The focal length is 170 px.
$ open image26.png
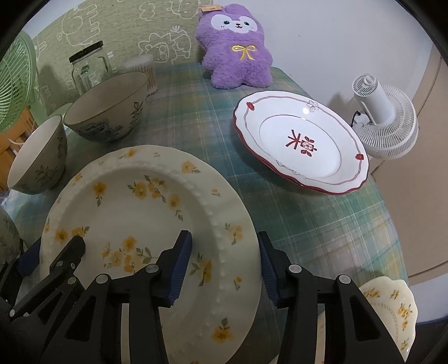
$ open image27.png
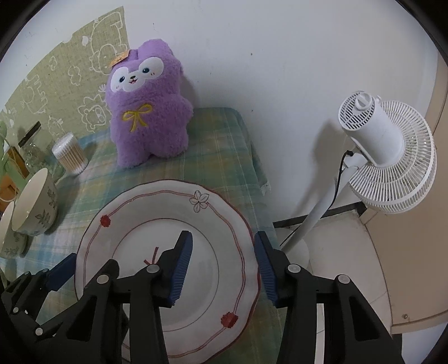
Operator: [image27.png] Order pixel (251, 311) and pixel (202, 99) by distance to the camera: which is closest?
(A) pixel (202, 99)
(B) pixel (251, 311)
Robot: (B) pixel (251, 311)
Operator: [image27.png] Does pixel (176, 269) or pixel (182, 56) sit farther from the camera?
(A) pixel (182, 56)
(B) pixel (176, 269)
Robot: (A) pixel (182, 56)
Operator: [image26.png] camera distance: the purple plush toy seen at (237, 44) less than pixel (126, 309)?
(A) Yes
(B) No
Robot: (B) No
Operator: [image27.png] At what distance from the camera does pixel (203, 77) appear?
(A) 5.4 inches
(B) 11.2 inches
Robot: (B) 11.2 inches
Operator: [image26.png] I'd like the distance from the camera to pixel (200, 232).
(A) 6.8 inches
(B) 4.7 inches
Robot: (B) 4.7 inches
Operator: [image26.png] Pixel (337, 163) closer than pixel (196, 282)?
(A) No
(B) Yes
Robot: (A) No
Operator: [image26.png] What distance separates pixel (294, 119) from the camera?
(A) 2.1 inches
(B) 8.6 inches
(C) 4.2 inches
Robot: (B) 8.6 inches
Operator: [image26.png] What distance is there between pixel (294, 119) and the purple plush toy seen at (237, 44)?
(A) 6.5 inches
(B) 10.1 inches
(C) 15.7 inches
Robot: (A) 6.5 inches
